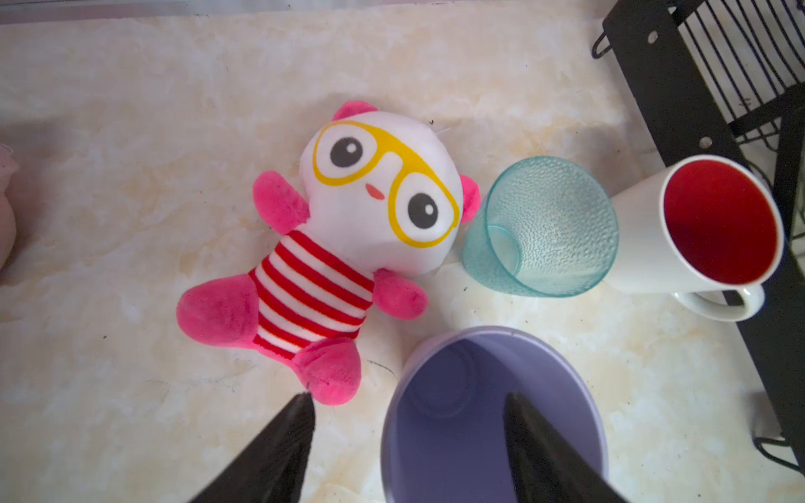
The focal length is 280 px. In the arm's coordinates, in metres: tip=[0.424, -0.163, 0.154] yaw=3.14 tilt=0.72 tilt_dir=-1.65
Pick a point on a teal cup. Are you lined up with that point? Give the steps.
Teal cup: pixel (544, 226)
Going straight down, the gripper lands at: (404, 398)
Offset right in the image: about 0.112 m
Offset up in the image: about 0.093 m
Image right, in the arm's axes = (cos(yaw), sin(yaw)) = (cos(3.14), sin(3.14)) = (-1.000, 0.002)
Image up, in the arm's axes = (-sin(yaw), cos(yaw)) = (-0.002, -1.000)
Move = offset right * image right + offset up * image up = 0.112 * (-1.000, 0.002) + 0.093 * (-0.002, -1.000) = (-0.112, -0.093) m
New position = tip + move = (0.424, -0.163) + (-0.112, -0.093) = (0.312, -0.256) m
Distance to move = sqrt((-0.112)^2 + (-0.093)^2) = 0.146 m
Lined up (within 0.02 m)? 0.146 >= 0.02, so no
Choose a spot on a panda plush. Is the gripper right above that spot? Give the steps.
Panda plush: pixel (348, 218)
Going straight down, the gripper lands at: (404, 398)
Offset right in the image: about -0.031 m
Offset up in the image: about 0.084 m
Image right, in the arm's axes = (cos(yaw), sin(yaw)) = (cos(3.14), sin(3.14)) = (-1.000, 0.002)
Image up, in the arm's axes = (-sin(yaw), cos(yaw)) = (-0.002, -1.000)
Move = offset right * image right + offset up * image up = -0.031 * (-1.000, 0.002) + 0.084 * (-0.002, -1.000) = (0.031, -0.084) m
New position = tip + move = (0.424, -0.163) + (0.031, -0.084) = (0.455, -0.247) m
Distance to move = sqrt(0.031^2 + (-0.084)^2) = 0.090 m
Lined up (within 0.02 m)? 0.090 >= 0.02, so no
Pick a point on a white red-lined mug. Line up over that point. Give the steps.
White red-lined mug: pixel (714, 226)
Going straight down, the gripper lands at: (404, 398)
Offset right in the image: about 0.241 m
Offset up in the image: about 0.092 m
Image right, in the arm's axes = (cos(yaw), sin(yaw)) = (cos(3.14), sin(3.14)) = (-1.000, 0.002)
Image up, in the arm's axes = (-sin(yaw), cos(yaw)) = (-0.002, -1.000)
Move = offset right * image right + offset up * image up = 0.241 * (-1.000, 0.002) + 0.092 * (-0.002, -1.000) = (-0.241, -0.092) m
New position = tip + move = (0.424, -0.163) + (-0.241, -0.092) = (0.183, -0.255) m
Distance to move = sqrt((-0.241)^2 + (-0.092)^2) = 0.258 m
Lined up before moving (within 0.02 m)? 0.258 >= 0.02, so no
